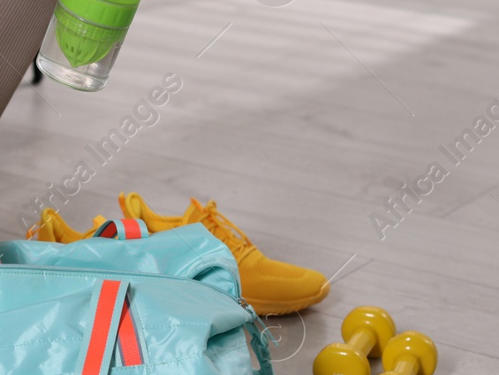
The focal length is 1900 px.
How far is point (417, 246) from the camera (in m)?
2.208
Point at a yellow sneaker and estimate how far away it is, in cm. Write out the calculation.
Position in the image: (249, 258)
Edges: (120, 195), (317, 302)
Span in the image = √((317 - 120)² + (302 - 195)²) = 224 px
True span ≈ 23.6 cm
Distance = focal length × true span / span in the image = 1900 × 23.6 / 224 = 200.2 cm
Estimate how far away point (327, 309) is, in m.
2.050
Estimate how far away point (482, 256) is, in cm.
218.6
